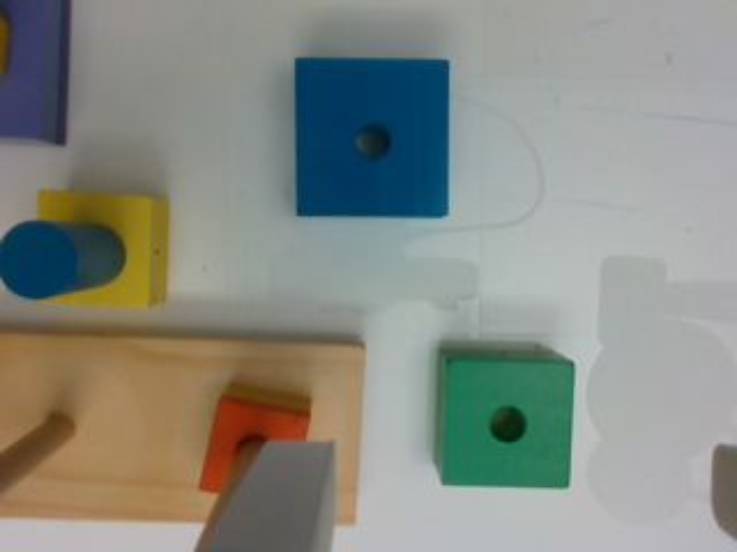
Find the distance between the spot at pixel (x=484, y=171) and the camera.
Depth: 351 mm.

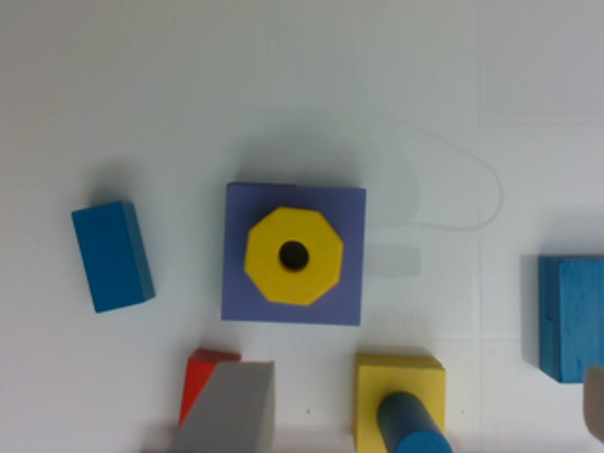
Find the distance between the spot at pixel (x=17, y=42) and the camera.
Depth: 361 mm.

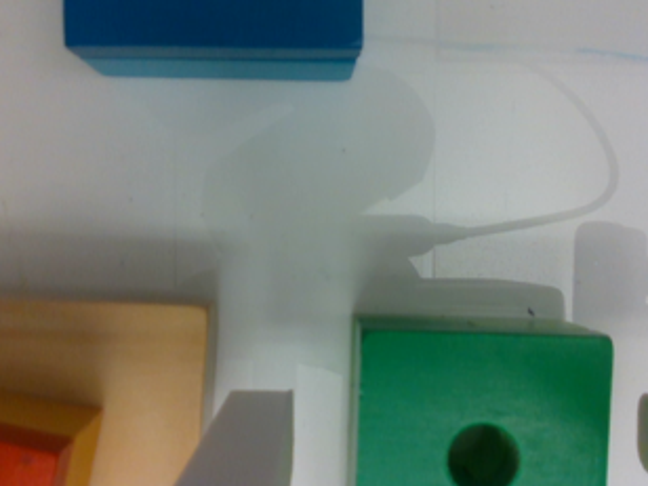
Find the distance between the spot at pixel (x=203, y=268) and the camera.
Depth: 181 mm.

